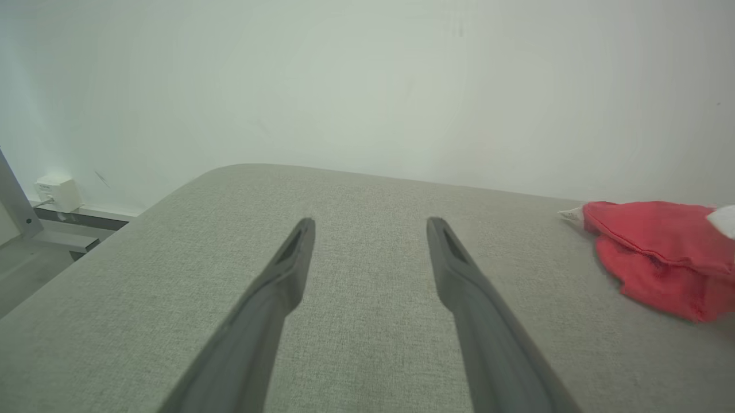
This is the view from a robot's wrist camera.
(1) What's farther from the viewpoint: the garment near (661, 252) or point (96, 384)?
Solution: garment near (661, 252)
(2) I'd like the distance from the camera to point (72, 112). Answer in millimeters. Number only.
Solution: 636
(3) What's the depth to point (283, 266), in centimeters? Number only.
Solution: 8.2
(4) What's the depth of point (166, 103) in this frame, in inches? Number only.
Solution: 24.2
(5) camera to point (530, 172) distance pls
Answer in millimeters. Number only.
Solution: 634
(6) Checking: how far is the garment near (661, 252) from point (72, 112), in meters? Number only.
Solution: 1.121
